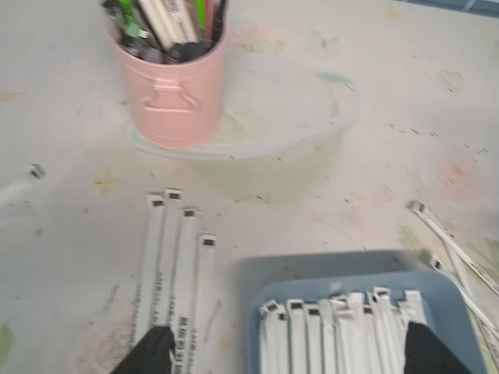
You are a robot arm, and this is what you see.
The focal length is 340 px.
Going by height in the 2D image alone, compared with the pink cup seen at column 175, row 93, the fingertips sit lower.
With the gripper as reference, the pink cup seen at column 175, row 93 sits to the left.
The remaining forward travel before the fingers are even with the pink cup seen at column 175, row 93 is 0.209 meters.
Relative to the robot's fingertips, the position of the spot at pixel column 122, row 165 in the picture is higher.
